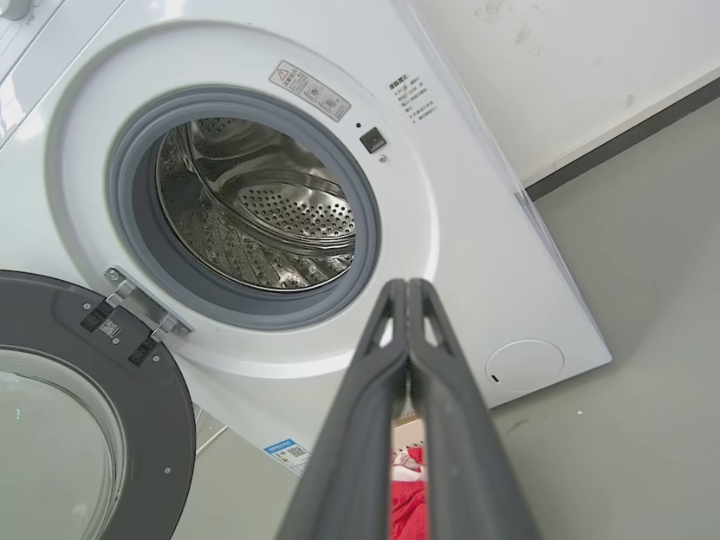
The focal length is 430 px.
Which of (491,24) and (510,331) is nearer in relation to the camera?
(510,331)

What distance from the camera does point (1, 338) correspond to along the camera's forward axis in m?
0.523

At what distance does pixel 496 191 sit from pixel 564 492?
408mm

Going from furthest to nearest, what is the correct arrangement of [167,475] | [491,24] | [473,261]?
[491,24] > [167,475] > [473,261]

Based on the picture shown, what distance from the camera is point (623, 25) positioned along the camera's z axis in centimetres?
84.0

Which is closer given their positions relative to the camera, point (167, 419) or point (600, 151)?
point (167, 419)

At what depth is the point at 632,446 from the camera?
20.51 inches

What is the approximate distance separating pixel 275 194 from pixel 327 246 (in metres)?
0.157

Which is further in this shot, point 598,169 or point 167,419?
point 598,169

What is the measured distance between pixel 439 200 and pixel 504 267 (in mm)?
123

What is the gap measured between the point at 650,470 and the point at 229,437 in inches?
42.29

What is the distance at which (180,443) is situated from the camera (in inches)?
24.70

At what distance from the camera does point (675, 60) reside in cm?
85.7

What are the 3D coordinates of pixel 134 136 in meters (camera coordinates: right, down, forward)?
(-0.257, -0.153, 0.510)

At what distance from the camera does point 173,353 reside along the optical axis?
0.673 metres

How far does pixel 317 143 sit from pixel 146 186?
0.252m

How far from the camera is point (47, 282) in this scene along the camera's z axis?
0.562m

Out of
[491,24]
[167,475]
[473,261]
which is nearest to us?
[473,261]

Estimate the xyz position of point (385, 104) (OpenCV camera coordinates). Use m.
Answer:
(0.026, -0.167, 0.428)

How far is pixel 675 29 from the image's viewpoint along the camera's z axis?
828 mm

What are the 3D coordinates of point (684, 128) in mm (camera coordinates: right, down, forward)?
(734, -322, 893)

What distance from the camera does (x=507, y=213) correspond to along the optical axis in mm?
478

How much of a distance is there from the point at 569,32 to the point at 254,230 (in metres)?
0.811
